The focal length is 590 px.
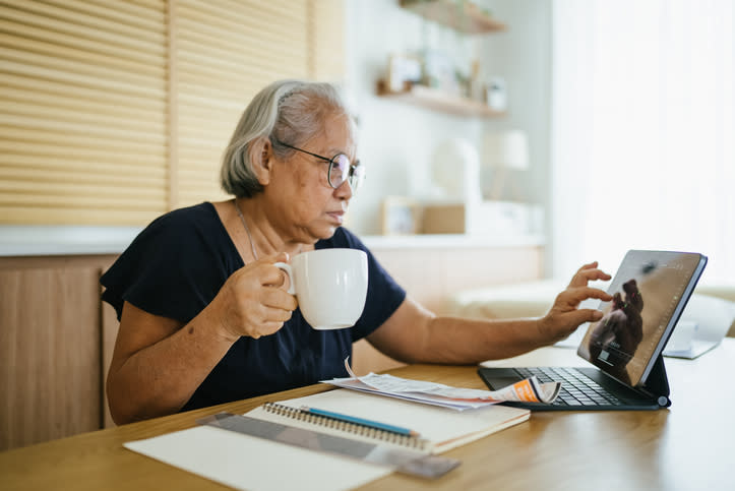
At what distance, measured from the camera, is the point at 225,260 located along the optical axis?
1.17 meters

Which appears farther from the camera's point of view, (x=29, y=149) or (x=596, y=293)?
(x=29, y=149)

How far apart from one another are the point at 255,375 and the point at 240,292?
363mm

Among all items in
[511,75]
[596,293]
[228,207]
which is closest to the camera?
[596,293]

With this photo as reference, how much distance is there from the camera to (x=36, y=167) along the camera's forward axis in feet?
6.07

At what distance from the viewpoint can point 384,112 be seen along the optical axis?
3.43 metres

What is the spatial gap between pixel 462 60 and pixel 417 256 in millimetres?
1930

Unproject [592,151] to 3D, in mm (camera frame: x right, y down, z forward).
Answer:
(1397, -581, 3660)

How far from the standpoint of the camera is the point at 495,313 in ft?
7.22

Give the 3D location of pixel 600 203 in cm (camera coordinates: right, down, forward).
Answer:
(144, -26, 363)

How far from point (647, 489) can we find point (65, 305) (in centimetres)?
142

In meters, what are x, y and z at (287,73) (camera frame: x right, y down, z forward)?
(-0.36, -0.78, 2.66)

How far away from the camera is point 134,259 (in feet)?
3.63

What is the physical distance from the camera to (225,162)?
4.28 feet

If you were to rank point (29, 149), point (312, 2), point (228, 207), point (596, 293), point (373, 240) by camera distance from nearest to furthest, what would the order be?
point (596, 293) < point (228, 207) < point (29, 149) < point (373, 240) < point (312, 2)

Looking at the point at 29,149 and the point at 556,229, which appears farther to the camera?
the point at 556,229

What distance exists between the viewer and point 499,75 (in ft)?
13.8

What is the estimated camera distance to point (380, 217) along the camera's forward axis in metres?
3.34

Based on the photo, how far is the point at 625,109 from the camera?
354 centimetres

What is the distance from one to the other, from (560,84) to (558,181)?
630 mm

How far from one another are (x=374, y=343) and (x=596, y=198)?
8.87 ft

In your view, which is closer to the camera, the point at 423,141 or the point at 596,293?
the point at 596,293

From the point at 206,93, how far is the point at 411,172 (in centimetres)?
157
